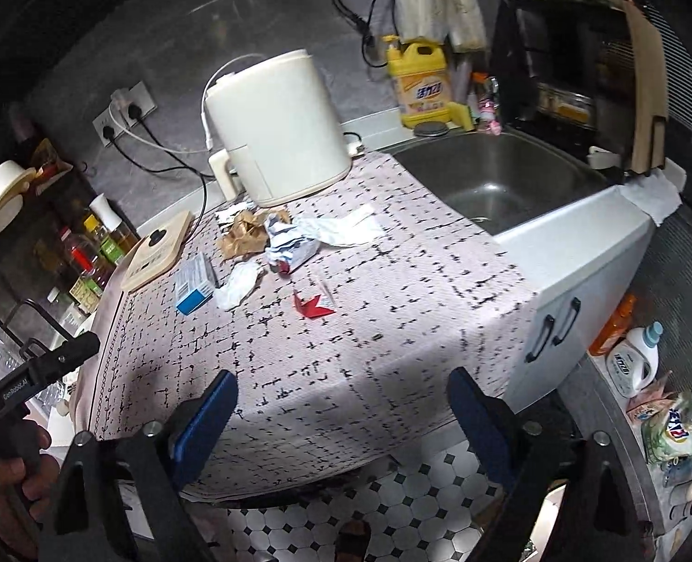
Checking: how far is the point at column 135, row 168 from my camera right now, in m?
approximately 0.529 meters
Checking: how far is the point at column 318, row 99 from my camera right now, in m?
approximately 0.389 meters
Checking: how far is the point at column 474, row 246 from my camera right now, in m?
approximately 0.289 meters
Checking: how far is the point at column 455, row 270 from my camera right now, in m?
approximately 0.276 meters
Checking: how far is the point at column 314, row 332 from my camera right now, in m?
approximately 0.282 meters
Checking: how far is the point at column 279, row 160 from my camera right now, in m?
approximately 0.425 meters
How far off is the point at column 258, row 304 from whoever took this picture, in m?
approximately 0.335 meters
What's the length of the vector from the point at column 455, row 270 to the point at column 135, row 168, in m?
approximately 0.747 meters
